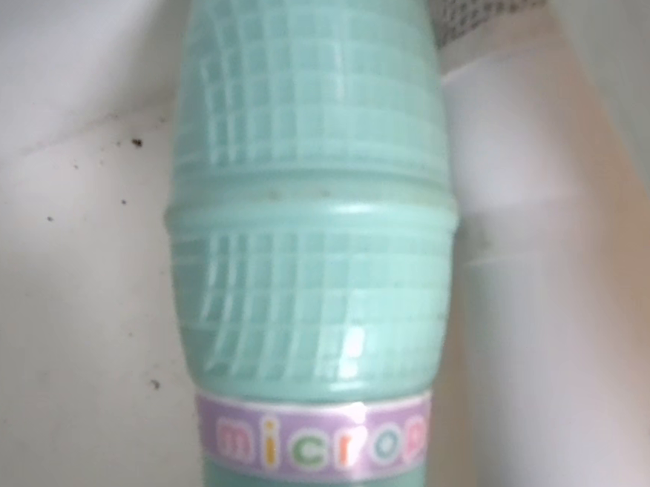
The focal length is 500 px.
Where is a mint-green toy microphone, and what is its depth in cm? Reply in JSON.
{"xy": [312, 216], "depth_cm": 6.8}
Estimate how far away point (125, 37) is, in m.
0.085
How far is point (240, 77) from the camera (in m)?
0.070
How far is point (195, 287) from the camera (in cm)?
7.4
